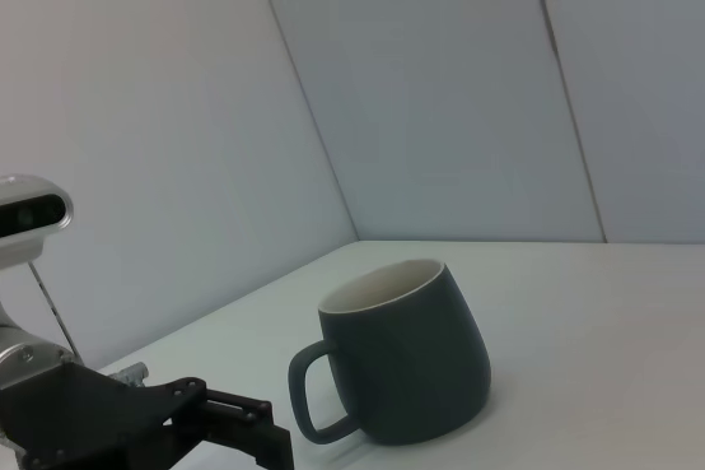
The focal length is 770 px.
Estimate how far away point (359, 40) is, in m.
0.80
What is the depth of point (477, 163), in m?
0.74
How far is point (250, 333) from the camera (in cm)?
78.9
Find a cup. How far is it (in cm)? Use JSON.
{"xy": [404, 344], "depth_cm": 43.7}
